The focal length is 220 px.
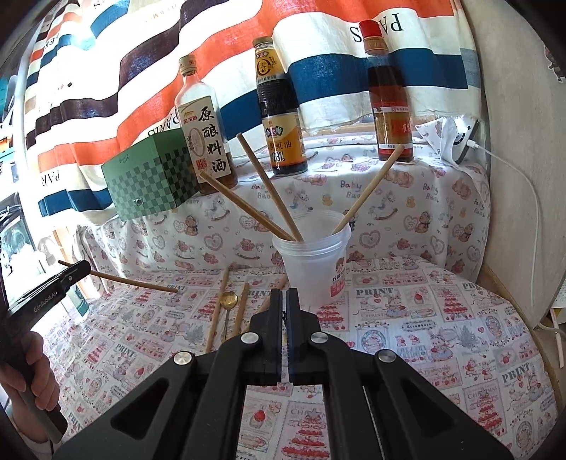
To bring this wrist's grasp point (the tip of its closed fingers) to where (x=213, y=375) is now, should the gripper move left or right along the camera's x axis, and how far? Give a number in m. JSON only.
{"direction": "left", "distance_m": 0.023}

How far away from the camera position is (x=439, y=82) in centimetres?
20.0

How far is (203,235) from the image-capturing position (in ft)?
1.21

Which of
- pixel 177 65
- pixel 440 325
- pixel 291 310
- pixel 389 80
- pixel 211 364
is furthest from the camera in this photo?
pixel 177 65

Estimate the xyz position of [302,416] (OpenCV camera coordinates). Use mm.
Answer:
(18, 162, 148)

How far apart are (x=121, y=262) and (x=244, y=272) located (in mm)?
346

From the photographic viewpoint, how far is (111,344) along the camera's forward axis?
24.6cm

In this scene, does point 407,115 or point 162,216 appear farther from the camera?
point 162,216

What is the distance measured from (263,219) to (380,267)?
0.673ft

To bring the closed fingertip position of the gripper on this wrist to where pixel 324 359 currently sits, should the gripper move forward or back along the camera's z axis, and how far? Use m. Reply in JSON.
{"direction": "back", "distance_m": 0.061}

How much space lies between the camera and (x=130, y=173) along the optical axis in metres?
0.30

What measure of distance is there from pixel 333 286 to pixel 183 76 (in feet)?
1.33

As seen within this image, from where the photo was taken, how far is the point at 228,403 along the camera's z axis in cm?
4.6

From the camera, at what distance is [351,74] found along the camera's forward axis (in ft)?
0.79

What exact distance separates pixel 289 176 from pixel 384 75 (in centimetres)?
23.2

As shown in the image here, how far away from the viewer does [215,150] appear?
0.32 metres

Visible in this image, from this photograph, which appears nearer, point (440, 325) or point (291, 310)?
point (291, 310)

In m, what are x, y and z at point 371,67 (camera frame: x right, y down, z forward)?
(0.141, -0.272, 0.244)

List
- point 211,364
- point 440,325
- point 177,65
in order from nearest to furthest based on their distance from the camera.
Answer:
point 211,364, point 440,325, point 177,65

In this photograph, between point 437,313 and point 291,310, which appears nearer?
point 291,310

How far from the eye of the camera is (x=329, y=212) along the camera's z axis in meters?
0.29

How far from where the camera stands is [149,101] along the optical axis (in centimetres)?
32.6

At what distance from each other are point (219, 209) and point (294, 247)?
0.17 m

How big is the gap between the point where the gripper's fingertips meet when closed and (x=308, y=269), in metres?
0.12

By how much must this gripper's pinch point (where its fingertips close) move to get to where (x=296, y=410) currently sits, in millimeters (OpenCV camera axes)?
(11, 123, 26)

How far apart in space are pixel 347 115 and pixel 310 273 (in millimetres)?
220

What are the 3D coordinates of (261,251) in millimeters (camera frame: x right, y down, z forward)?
(-38, 21, 372)
